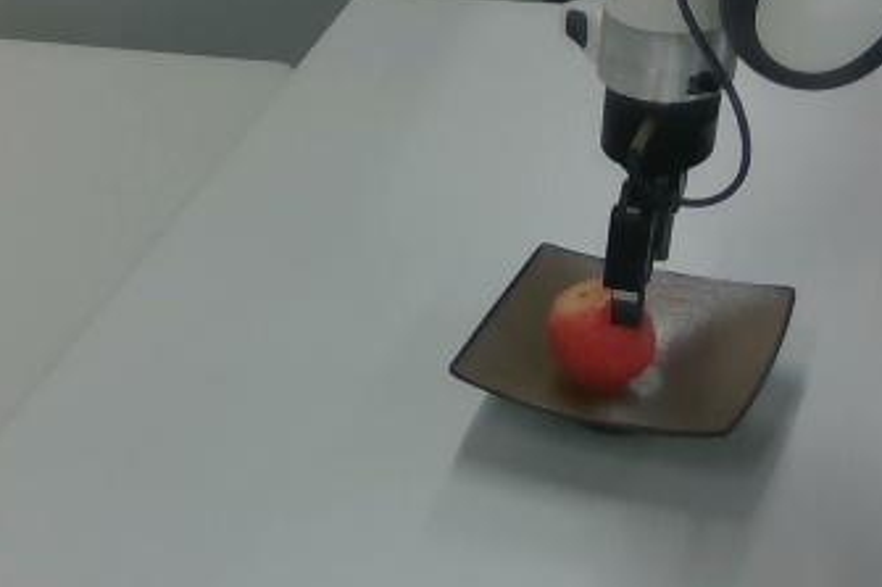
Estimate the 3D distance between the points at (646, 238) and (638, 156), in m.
0.054
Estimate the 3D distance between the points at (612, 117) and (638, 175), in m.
0.042
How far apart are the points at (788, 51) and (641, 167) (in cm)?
18.3
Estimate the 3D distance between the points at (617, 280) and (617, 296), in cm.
2.9
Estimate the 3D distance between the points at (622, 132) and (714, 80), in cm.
7.1
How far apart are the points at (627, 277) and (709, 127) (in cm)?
11.0
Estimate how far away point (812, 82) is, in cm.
90.2
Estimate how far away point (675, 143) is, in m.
1.042
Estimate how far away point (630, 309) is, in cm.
110.7
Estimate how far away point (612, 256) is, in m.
1.068
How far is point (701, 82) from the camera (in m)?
1.009
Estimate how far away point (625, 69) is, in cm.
101.7
